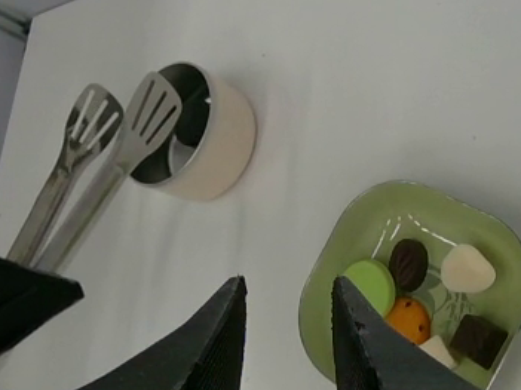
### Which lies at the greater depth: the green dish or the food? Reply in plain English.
Between the food and the green dish, the one that lies farther from the camera is the food.

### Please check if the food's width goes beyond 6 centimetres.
No.

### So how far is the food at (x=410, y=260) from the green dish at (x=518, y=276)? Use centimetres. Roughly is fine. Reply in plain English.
The vector from the food to the green dish has a length of 8 centimetres.

